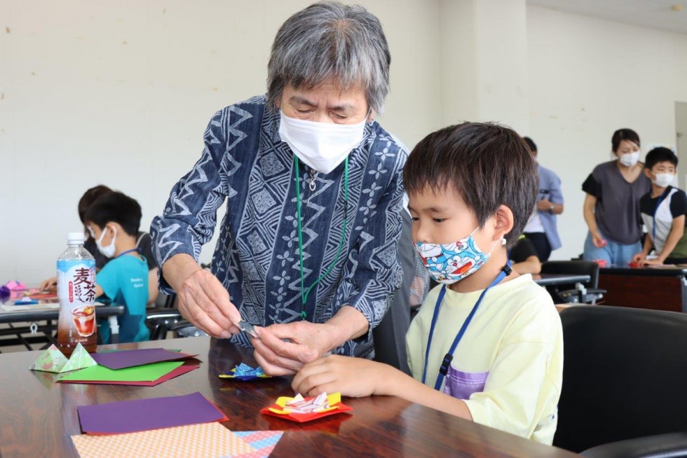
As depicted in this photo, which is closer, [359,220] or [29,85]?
[359,220]

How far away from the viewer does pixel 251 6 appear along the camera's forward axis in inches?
221

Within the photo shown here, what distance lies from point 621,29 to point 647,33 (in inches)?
20.6

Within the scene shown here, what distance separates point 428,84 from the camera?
661cm

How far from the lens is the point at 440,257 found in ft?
3.54

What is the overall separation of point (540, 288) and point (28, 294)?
9.48 feet

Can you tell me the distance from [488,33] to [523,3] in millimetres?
549

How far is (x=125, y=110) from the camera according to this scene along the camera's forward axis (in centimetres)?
506

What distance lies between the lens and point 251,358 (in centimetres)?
115

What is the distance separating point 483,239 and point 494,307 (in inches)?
4.5

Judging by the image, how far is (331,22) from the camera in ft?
3.67

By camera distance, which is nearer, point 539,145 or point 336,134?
point 336,134

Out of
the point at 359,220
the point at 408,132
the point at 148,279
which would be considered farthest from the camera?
the point at 408,132

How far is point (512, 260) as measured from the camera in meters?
4.23

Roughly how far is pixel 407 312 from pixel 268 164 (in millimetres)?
759

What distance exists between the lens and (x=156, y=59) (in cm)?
518

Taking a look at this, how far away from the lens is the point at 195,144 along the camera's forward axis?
538cm

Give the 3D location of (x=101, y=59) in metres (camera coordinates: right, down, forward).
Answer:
(-1.81, -1.27, 4.96)

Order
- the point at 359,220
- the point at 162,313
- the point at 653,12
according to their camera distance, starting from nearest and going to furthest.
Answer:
1. the point at 359,220
2. the point at 162,313
3. the point at 653,12

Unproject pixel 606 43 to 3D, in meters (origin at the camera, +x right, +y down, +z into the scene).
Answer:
(3.25, -2.30, 8.20)

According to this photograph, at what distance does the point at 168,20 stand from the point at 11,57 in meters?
1.20

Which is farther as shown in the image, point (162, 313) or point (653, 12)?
point (653, 12)

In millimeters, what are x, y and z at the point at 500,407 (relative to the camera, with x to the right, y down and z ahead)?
(213, 242, 897)
